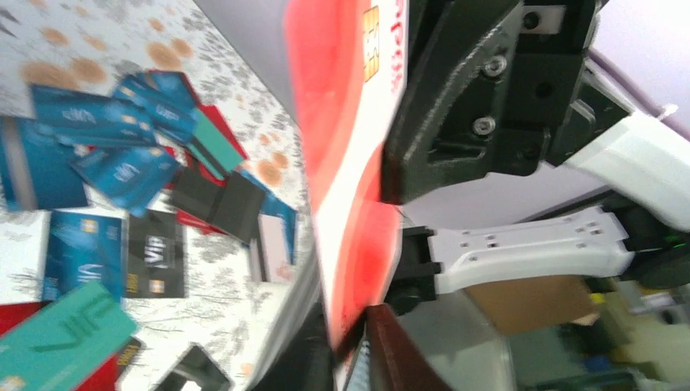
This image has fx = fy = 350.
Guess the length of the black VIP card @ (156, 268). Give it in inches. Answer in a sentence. Judging from the image, the black VIP card @ (156, 268) is about 3.2 inches long.
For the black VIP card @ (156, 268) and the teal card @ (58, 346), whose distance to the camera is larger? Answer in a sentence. Comparing the black VIP card @ (156, 268) with the teal card @ (58, 346), the object at greater depth is the black VIP card.
